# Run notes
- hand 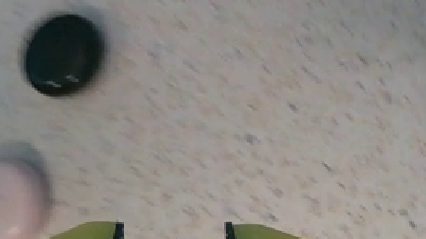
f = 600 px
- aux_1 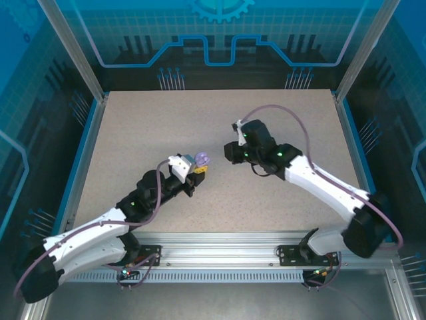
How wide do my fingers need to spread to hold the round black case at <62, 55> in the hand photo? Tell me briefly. Roughly 45 millimeters.
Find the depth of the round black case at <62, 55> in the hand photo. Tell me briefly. It's 329 millimeters away.
